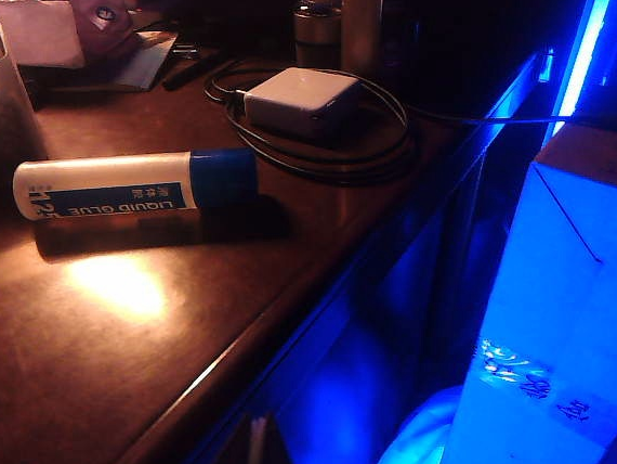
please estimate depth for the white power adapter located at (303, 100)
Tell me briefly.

Somewhere near 40.9 centimeters.

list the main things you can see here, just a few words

glue bottle, power adapter, cable, pen, wooden desk, taped box

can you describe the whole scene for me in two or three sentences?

a dark brown desk is lit by a warm light, with a few everyday items lying on it and some clutter toward the back. to the right, past the edge of the desk, a strong blue glow covers a box and the side of the desk. the rest of the room is quite dark.

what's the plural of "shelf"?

shelves

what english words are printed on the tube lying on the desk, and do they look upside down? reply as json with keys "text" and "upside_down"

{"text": "LIQUID GLUE", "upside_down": true}

